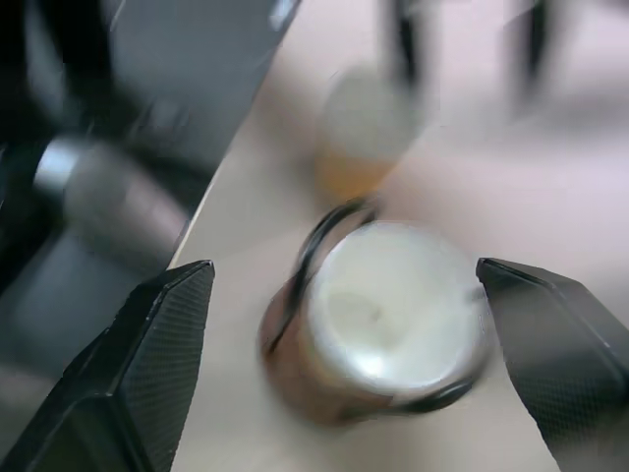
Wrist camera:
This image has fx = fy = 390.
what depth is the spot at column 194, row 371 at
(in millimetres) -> Its depth is about 86 millimetres.
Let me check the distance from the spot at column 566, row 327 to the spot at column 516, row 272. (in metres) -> 0.019 metres
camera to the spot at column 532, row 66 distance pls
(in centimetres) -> 18.1 centimetres from the camera.
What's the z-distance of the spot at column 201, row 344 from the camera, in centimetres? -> Somewhere near 9.3 centimetres.
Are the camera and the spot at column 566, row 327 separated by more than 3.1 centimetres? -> Yes.
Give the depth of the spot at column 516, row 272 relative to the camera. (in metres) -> Looks like 0.086 metres.
